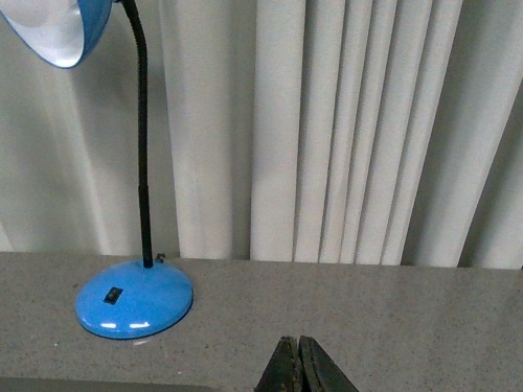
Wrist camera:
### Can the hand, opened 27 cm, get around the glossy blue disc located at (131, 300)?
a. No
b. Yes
b

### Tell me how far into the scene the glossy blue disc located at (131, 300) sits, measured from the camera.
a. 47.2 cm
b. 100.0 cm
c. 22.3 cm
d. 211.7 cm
a

